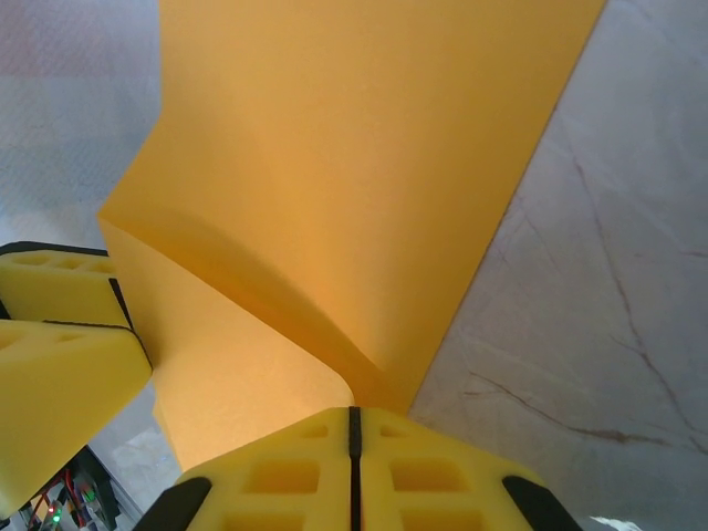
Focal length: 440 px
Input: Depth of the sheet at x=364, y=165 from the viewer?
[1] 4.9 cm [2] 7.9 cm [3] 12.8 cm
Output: [2]
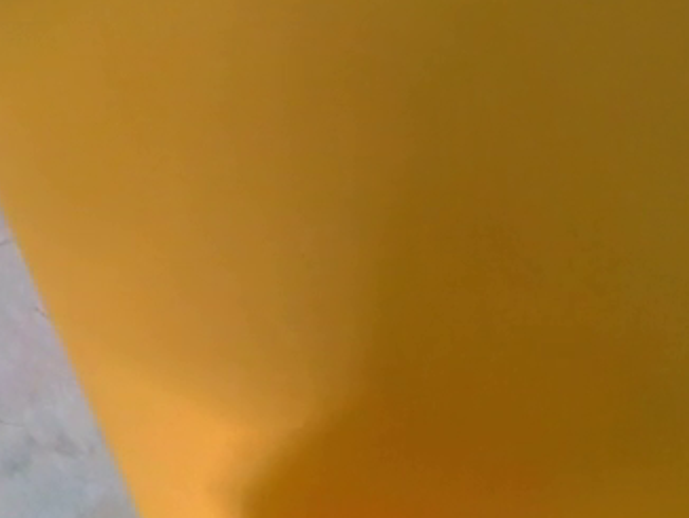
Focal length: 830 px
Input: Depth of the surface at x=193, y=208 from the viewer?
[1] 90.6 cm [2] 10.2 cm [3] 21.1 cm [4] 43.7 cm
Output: [2]
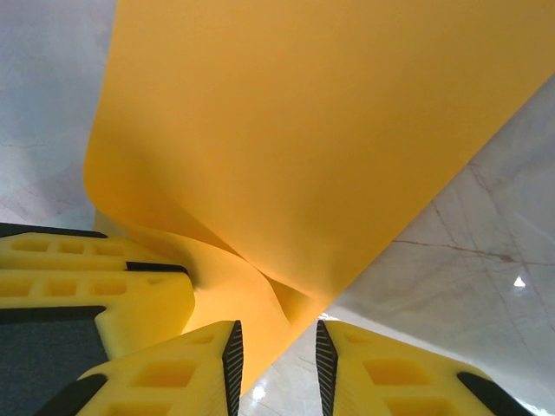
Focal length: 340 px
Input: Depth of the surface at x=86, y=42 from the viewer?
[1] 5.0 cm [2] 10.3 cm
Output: [2]
